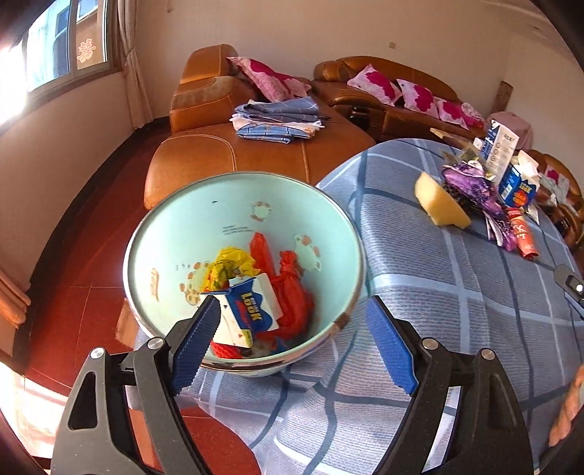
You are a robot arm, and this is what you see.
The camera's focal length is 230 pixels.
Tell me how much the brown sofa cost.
Can't tell from the photo.

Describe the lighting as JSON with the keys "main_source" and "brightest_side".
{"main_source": "daylight from a window", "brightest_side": "left"}

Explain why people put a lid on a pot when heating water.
A lid traps heat and steam, so the water boils sooner and uses less energy.

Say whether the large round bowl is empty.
No, it isn't.

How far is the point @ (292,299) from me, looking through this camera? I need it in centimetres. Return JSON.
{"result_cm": 30.1}

